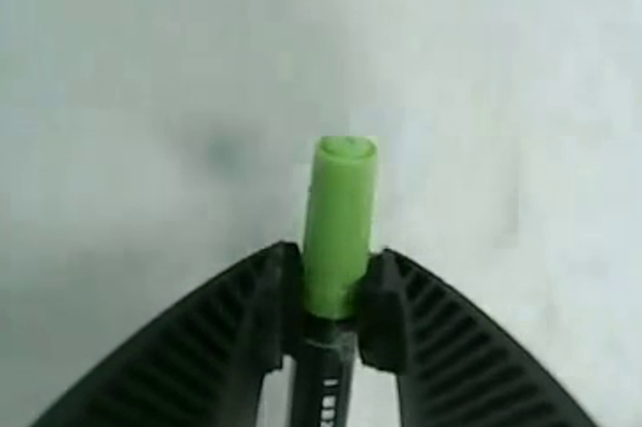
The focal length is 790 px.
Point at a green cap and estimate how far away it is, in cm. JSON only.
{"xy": [343, 203], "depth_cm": 12.8}
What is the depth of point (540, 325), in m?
0.164
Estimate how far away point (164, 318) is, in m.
0.111
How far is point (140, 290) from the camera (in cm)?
16.5
